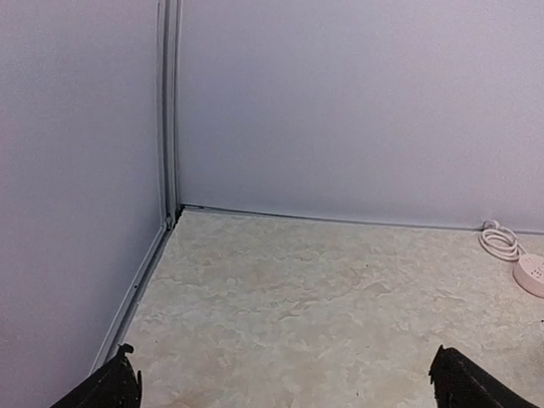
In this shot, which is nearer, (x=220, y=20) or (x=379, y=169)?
(x=220, y=20)

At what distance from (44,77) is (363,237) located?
54.7 centimetres

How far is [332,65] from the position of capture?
569 mm

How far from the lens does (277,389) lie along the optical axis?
338mm

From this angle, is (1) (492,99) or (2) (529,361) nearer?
(2) (529,361)

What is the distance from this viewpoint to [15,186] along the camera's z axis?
0.759 ft

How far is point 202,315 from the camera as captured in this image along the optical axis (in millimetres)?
426

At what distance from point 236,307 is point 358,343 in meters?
0.162

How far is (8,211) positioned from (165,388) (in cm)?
23.2

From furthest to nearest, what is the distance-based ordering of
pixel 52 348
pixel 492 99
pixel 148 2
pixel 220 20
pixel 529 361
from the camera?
pixel 492 99 > pixel 220 20 > pixel 148 2 > pixel 529 361 > pixel 52 348

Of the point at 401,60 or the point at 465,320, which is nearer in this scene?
the point at 465,320

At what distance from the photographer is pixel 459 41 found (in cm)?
53.4

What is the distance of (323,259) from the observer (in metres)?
0.555

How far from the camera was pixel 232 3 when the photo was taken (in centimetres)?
52.3

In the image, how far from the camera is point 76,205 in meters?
0.335

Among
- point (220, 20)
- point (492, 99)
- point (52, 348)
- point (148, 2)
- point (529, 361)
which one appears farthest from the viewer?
point (492, 99)

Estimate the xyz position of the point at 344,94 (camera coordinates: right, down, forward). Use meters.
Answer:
(0.126, -0.192, 0.590)

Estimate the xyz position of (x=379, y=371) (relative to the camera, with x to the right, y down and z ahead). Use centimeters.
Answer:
(12.2, 19.3, 36.1)

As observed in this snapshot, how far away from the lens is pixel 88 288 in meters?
0.364

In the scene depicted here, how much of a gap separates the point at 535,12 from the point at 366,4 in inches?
14.51

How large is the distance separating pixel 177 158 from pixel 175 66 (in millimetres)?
172

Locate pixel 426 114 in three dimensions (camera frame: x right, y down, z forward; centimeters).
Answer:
(28.9, -16.7, 60.0)

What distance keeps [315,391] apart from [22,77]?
405 mm
